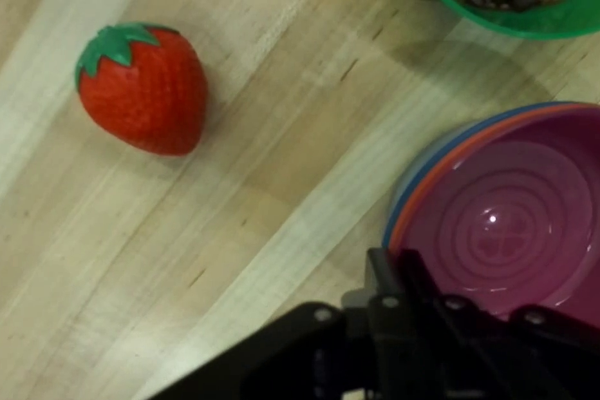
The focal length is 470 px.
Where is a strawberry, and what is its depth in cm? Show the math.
Location: (141, 76)
Opposite edges: (128, 143), (157, 26)
Size in pixels = sqrt((157 - 128)^2 + (143 - 26)^2) = 121 px
Physical size ≈ 4.2 cm
Distance from the camera = focal length * physical size / size in pixels = 470 * 4.2 / 121 = 16.3 cm
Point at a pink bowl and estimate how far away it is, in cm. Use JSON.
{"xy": [561, 218], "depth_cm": 21.2}
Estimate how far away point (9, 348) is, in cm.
24.1
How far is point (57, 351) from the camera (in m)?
0.24
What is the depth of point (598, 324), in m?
0.21
